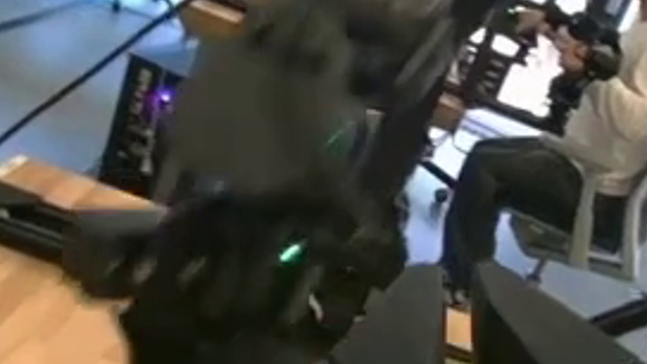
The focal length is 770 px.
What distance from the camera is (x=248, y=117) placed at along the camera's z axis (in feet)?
0.984

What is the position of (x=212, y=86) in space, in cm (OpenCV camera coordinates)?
(-4.2, -3.7, 30.4)

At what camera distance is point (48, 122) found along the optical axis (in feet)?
10.418

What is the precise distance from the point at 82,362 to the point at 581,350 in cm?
63.6

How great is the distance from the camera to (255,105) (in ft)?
0.987

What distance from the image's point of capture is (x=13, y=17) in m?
4.170

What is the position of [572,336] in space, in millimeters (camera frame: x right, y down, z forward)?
(26, 16, 78)

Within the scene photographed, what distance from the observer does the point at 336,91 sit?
1.013 ft

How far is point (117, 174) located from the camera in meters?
2.601

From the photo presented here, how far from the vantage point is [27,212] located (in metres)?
0.805

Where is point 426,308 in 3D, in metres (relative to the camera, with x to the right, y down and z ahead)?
(0.012, 0.015, 0.090)

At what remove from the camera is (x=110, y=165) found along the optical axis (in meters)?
2.651

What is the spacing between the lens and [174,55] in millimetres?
2804
